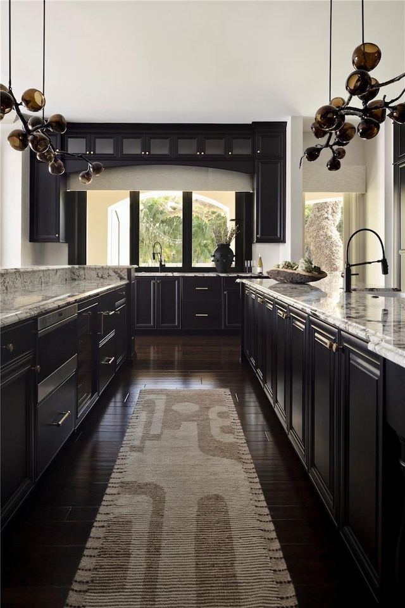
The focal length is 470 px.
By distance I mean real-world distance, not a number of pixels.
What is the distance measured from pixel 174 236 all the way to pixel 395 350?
6.54 meters

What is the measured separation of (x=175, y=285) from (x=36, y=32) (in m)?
3.62

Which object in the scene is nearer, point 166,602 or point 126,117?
point 166,602

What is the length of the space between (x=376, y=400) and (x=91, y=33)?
430 cm

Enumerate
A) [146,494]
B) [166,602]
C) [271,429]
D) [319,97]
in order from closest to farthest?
[166,602]
[146,494]
[271,429]
[319,97]

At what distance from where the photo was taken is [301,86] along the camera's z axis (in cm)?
542

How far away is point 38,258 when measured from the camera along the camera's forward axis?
282 inches

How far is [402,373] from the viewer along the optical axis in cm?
114

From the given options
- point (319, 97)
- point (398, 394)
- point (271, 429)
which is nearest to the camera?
point (398, 394)

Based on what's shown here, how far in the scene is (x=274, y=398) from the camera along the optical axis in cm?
311

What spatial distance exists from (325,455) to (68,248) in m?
6.11

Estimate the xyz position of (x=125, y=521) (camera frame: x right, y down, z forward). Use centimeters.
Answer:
(-30, 85, 183)

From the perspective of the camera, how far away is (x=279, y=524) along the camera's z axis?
1.84 meters

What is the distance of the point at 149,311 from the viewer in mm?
6930

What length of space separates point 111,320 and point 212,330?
3161mm

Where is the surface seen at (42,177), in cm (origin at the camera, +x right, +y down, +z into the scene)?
(-231, -183, 676)

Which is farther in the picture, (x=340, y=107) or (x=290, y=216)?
(x=290, y=216)

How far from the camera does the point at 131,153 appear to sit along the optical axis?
6.80 meters

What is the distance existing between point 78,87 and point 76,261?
2660mm

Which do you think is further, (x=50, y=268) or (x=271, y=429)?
(x=50, y=268)

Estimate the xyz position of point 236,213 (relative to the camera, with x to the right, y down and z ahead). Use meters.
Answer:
(0.54, -1.43, 7.46)

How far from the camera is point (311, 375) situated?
6.86 feet

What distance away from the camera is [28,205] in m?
6.70
